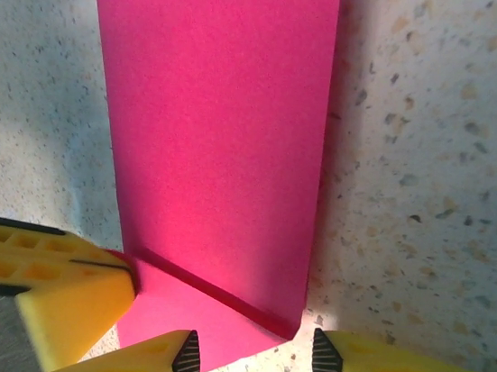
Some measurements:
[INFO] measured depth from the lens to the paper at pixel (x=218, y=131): 10.5 cm.
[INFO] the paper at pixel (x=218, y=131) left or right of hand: Left.
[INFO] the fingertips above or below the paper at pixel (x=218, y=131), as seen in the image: Below.
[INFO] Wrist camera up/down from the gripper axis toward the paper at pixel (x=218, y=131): Up.
